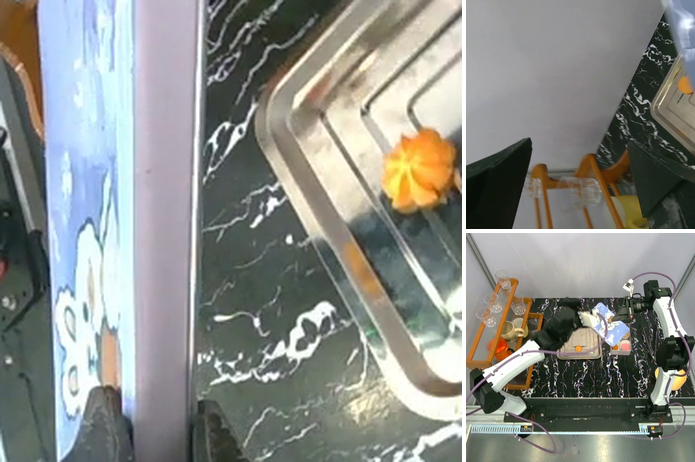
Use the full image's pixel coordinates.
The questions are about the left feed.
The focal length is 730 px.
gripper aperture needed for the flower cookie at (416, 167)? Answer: 3.8 centimetres, roughly.
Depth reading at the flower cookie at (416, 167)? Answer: That's 39.4 centimetres.
